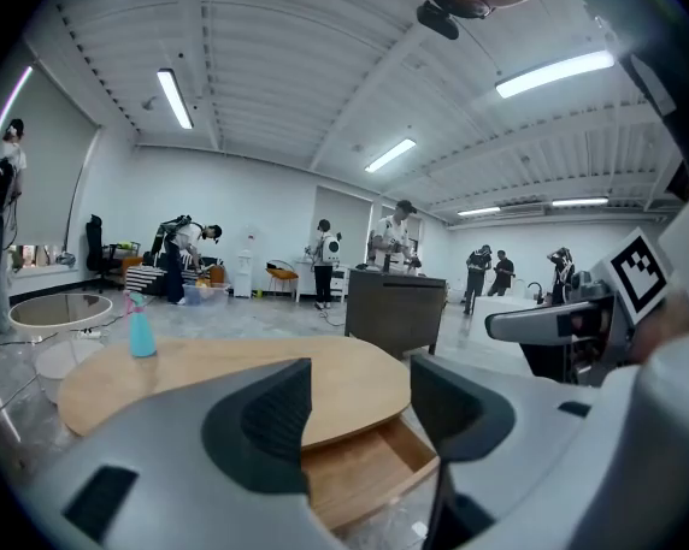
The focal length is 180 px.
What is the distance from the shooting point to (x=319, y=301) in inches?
120.32

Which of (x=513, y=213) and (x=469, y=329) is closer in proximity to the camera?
(x=469, y=329)

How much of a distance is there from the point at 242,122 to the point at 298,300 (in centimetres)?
311.7

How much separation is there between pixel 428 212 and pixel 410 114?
3.382m

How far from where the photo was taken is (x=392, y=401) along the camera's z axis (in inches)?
14.69

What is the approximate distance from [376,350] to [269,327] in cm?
154.9

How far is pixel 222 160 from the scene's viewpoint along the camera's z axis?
2.786 m

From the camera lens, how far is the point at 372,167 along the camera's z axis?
2778 millimetres

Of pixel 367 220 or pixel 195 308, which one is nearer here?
pixel 195 308

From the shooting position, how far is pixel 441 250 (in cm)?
523.7

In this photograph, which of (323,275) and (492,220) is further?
(492,220)

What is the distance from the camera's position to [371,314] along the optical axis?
4.042 ft

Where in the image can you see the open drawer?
(366, 471)

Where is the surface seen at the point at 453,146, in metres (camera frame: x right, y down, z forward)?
(1.645, -2.003, 2.157)

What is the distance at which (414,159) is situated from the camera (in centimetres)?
277.4

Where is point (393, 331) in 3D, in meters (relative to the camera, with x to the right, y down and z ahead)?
(0.351, 0.414, 1.259)

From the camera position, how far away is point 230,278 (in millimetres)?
3095

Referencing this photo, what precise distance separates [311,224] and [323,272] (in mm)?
1346
